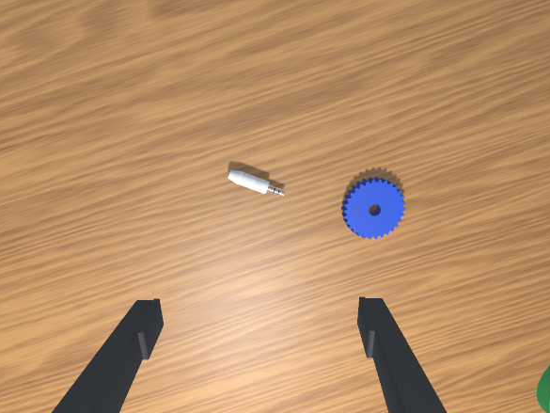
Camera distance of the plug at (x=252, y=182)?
The depth is 27.4 cm.
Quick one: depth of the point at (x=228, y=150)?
It's roughly 27.5 cm from the lens.
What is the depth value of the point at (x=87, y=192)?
I'd say 27.8 cm.
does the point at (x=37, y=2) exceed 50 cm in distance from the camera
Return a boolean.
False
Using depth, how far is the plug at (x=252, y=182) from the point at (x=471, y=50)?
18.4 cm or so.
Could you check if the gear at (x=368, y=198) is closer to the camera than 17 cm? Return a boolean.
False
